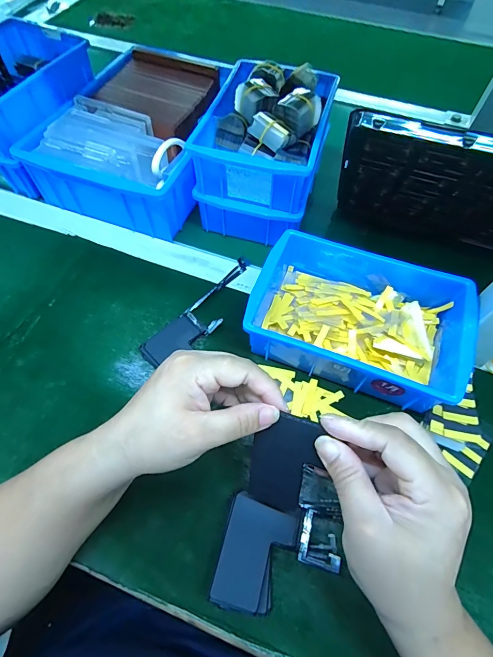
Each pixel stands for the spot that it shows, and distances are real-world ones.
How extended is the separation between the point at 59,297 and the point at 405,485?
39.2cm

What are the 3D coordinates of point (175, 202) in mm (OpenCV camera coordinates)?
(-85, -152, 427)

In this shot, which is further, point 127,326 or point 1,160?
point 1,160

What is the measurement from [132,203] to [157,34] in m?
0.584

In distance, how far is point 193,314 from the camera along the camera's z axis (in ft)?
1.274

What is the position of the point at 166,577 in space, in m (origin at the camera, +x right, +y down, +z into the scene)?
(-0.063, 0.196, 0.280)

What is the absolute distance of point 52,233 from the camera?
45.9 cm

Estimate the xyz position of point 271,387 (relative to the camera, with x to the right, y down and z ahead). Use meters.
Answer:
(0.016, 0.038, 0.230)

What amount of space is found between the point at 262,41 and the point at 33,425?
2.771ft

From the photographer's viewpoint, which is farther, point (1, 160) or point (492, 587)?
point (1, 160)

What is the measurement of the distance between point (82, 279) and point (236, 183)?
0.695 ft

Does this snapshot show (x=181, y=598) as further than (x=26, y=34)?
No

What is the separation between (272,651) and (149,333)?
292mm

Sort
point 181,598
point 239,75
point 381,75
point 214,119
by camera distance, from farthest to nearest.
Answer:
point 381,75 > point 239,75 > point 214,119 > point 181,598

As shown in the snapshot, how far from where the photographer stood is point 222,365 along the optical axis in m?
0.218

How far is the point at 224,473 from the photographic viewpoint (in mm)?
316

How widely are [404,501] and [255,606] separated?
0.152 metres

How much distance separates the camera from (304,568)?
28.5cm

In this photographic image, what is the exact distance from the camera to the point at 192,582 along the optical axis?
0.917ft

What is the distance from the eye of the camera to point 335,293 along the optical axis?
0.387m

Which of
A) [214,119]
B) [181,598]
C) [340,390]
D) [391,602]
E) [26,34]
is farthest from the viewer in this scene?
[26,34]

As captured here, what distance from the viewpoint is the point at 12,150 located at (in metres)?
0.415

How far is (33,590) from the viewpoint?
24.1cm
